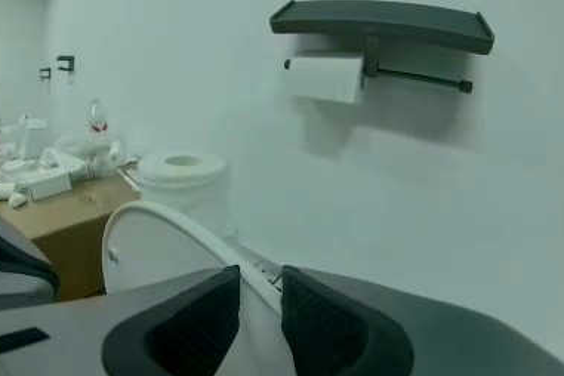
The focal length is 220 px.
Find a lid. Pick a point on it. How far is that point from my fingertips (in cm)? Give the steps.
Where the fingertips would meet: at (249, 266), depth ≈ 10.7 cm
Lid: at (175, 166), depth ≈ 23.2 cm
Ahead = object depth − fingertip depth = 23.2 − 10.7 = 12.5 cm
Right of the fingertips ≈ -8.8 cm
Down from the fingertips ≈ -4.7 cm
Distance = √(ahead² + right² + down²) = √(12.5² + (-8.8)² + (-4.7)²) = 16.0 cm
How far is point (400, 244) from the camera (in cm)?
33.4
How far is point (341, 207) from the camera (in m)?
0.386
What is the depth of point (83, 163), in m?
0.536
